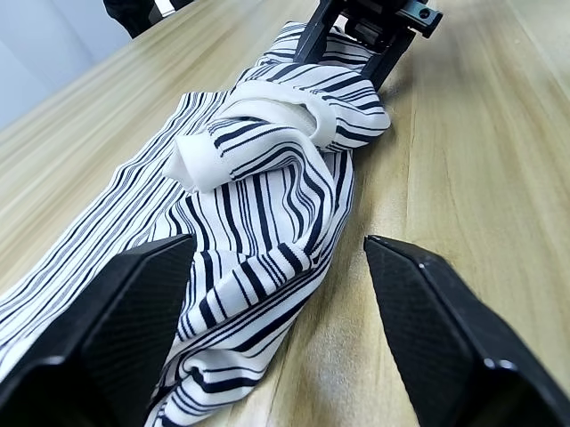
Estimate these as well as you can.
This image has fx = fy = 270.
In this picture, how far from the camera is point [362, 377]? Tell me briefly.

In camera coordinates, point [362, 377] has a depth of 10.5 centimetres.

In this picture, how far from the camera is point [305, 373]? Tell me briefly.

In camera coordinates, point [305, 373] has a depth of 11.1 centimetres.

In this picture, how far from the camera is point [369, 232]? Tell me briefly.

In camera coordinates, point [369, 232] has a depth of 14.5 centimetres.

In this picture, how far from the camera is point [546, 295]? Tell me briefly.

In camera coordinates, point [546, 295] has a depth of 10.3 centimetres.

